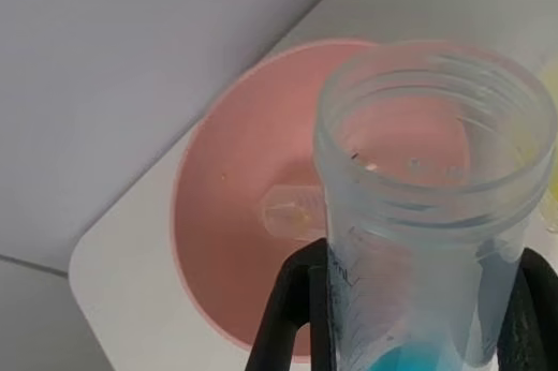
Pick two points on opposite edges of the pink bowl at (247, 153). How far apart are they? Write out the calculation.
Physical size ≈ 13.3 cm
Opposite edges: (202, 313), (297, 46)
Size in the image = √((297 - 202)² + (313 - 46)²) = 283 px
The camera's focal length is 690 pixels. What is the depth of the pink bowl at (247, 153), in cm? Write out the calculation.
Distance from the camera = focal length × physical size / size in the image = 690 × 13.3 / 283 = 32.4 cm
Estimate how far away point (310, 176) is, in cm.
37.9
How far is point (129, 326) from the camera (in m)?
0.428
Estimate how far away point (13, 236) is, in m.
0.413
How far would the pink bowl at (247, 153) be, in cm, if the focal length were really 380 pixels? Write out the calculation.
Distance from the camera = focal length × physical size / size in the image = 380 × 13.3 / 283 = 17.9 cm
